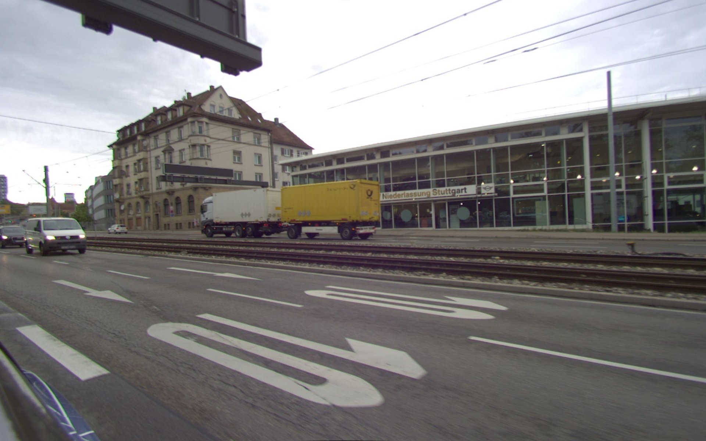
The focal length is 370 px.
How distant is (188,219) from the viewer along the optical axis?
54.1 m

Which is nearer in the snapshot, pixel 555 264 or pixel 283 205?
pixel 555 264

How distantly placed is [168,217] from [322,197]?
41.8 m

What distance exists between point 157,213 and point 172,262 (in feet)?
162

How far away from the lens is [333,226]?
1012 inches

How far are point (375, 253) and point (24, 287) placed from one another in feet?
36.3

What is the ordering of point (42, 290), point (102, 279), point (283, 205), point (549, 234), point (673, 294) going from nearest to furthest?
point (673, 294) → point (42, 290) → point (102, 279) → point (549, 234) → point (283, 205)

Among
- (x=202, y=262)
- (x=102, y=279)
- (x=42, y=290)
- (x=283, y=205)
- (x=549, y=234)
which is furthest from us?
(x=283, y=205)

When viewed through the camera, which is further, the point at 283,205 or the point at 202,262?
the point at 283,205

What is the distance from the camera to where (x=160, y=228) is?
59.1 meters

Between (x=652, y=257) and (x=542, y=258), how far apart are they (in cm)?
350

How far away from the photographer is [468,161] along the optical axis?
6960 cm

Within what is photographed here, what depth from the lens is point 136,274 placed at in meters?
11.8

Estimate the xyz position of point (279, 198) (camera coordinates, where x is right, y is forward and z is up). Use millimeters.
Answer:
(-5431, 29153, 1611)

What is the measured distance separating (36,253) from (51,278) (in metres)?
11.0

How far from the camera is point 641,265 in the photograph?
9950mm

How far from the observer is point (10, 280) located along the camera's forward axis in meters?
10.8

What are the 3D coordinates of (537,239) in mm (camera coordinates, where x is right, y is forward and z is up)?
(11879, 22963, -1226)

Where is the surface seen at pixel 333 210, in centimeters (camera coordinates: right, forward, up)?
(-98, 2524, 60)

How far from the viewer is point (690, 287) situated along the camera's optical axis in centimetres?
741

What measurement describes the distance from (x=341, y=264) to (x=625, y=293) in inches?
286

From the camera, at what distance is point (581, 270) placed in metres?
8.99

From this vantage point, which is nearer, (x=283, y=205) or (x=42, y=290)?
(x=42, y=290)
